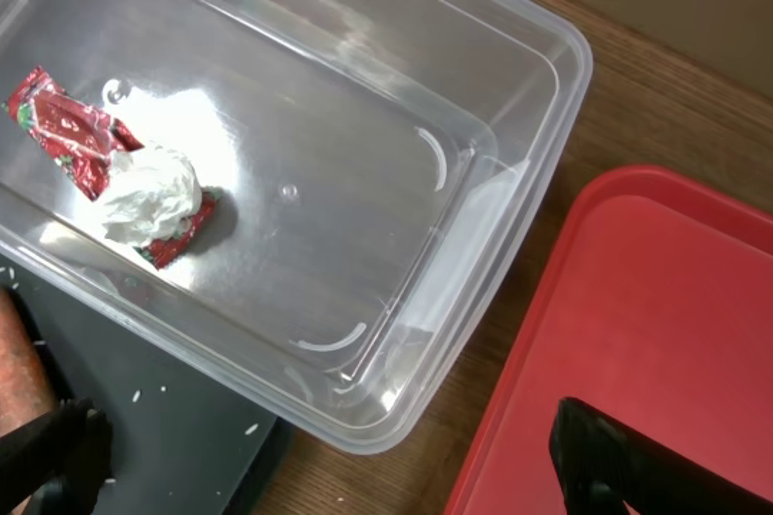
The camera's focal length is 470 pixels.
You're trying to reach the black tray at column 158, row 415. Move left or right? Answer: left
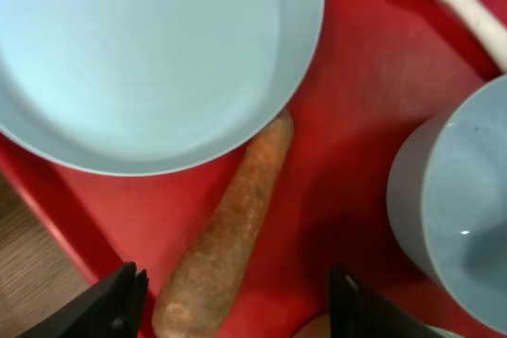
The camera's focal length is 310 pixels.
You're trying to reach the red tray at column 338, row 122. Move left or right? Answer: right
